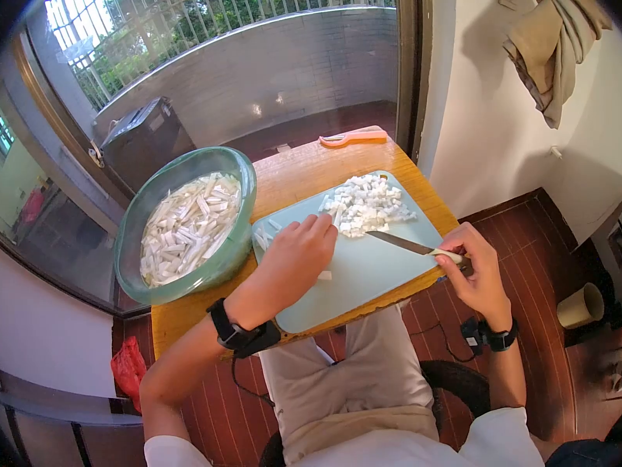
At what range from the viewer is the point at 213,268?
0.309 m

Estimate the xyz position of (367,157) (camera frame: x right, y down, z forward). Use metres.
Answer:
(0.119, -0.161, 0.482)

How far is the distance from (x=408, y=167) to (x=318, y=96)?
5.812 feet

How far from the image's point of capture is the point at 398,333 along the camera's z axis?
521 mm

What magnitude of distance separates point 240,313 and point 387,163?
1.288ft

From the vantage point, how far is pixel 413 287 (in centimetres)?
32.6

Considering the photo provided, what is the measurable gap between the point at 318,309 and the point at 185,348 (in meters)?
0.203

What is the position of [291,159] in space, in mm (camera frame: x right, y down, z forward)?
(-44, -164, 515)

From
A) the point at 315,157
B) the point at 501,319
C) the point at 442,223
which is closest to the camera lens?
the point at 501,319

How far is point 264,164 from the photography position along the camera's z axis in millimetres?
526

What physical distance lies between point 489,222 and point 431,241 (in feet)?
4.133

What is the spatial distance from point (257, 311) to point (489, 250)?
298 mm

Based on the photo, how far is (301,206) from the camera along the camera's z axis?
437mm

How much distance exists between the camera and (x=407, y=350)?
48.8 cm

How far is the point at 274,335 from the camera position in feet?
0.999

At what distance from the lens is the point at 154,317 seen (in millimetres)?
372

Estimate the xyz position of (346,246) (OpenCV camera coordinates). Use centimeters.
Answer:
(5.6, 2.0, 37.5)

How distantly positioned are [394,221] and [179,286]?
0.345m

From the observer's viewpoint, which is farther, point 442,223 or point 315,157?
point 315,157

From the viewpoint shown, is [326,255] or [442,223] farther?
[442,223]

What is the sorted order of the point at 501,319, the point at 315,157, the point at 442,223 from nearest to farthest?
1. the point at 501,319
2. the point at 442,223
3. the point at 315,157

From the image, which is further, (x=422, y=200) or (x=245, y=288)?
(x=422, y=200)

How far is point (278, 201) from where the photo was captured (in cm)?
45.6
